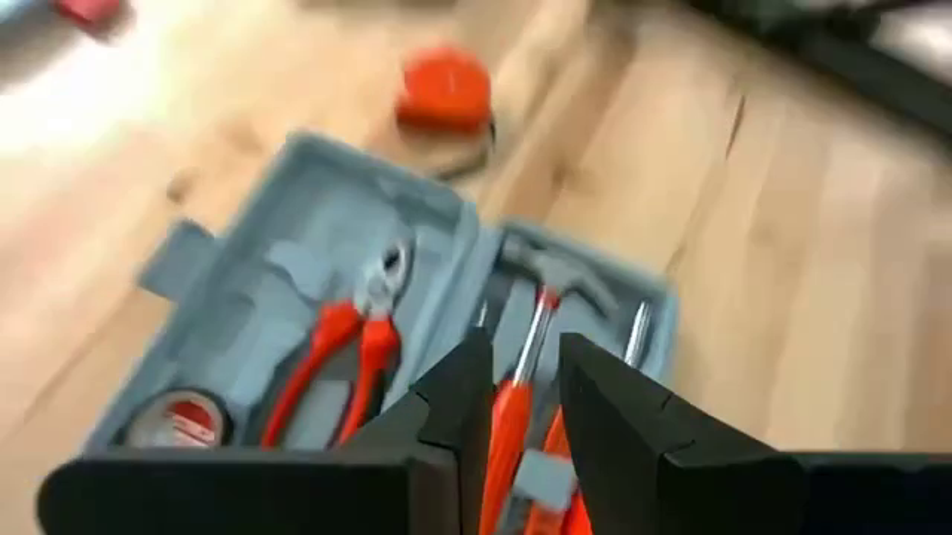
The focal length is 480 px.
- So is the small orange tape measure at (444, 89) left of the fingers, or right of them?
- The answer is left.
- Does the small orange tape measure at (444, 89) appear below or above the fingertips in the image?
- The small orange tape measure at (444, 89) appears above the fingertips in the image.
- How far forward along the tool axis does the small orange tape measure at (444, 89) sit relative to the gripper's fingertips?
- Something like 247 millimetres.
